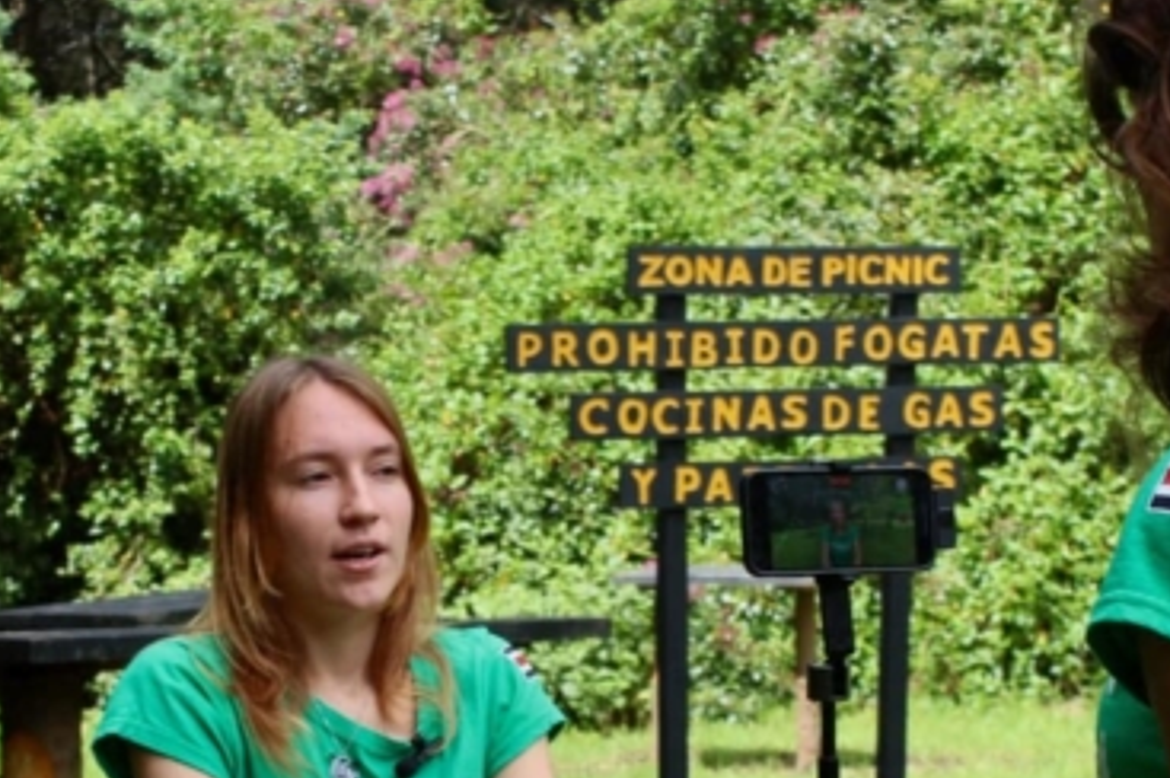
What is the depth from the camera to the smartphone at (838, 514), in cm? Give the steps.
Edge pixels: (741, 520), (935, 520)
Real size parallel to the image plane ≈ 16.6 cm
Size in the image = 935 − 741 = 194 px
Focal length ≈ 2740 px
Distance = focal length × real size ÷ size in the image = 2740 × 16.6 ÷ 194 = 234.5 cm
